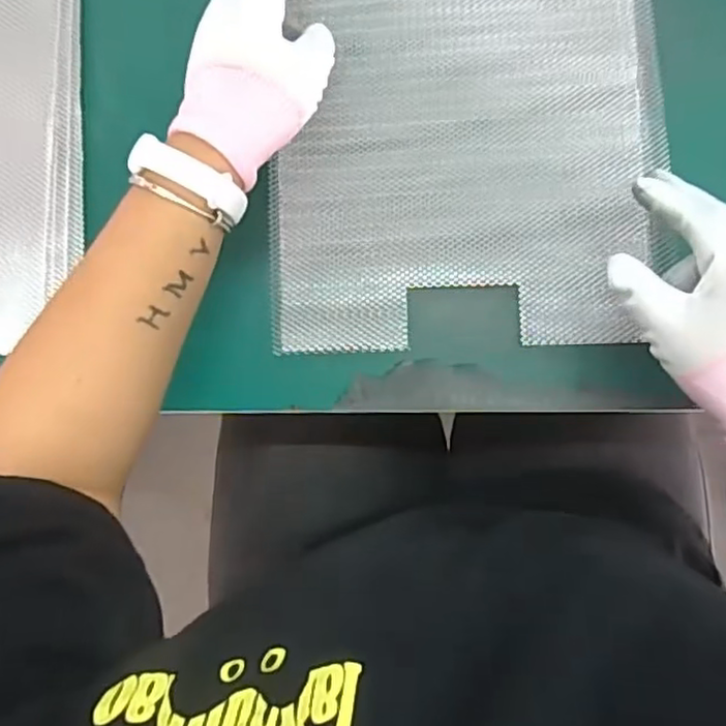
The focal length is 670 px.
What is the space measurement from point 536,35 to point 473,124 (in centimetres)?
6.9

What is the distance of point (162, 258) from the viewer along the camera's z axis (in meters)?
0.367

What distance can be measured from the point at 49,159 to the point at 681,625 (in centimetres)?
47.4

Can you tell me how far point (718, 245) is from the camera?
0.345m

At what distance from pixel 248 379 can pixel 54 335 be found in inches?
5.13

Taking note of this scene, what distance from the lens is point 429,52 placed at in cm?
43.9

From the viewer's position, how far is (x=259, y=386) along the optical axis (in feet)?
1.489

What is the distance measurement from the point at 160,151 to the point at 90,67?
0.554 ft

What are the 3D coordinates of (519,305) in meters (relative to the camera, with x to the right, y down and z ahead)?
(0.106, -0.040, 0.446)

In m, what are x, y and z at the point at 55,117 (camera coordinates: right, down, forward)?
(-0.215, -0.174, 0.471)

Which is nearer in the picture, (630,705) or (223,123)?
(630,705)

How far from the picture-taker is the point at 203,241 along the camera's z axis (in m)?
0.377

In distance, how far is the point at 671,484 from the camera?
0.580 meters

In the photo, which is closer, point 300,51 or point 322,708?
point 322,708

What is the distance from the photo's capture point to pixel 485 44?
436 millimetres

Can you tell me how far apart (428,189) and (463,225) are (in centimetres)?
3.5

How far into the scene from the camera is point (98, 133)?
477 millimetres

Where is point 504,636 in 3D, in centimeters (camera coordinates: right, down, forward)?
(5.7, 10.9, 27.0)

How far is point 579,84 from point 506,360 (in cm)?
18.7

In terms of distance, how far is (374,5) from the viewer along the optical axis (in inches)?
17.09

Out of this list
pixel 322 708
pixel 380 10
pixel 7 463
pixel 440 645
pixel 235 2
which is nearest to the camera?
pixel 322 708

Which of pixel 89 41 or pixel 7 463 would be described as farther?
pixel 89 41

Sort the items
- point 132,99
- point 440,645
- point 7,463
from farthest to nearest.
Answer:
point 132,99
point 7,463
point 440,645
